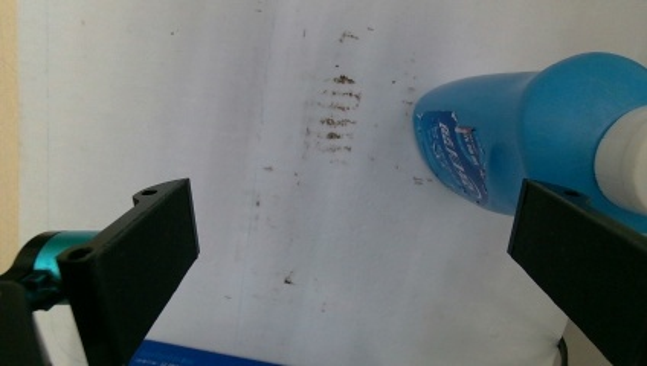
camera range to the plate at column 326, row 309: no plate visible
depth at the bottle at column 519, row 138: 4.8 in
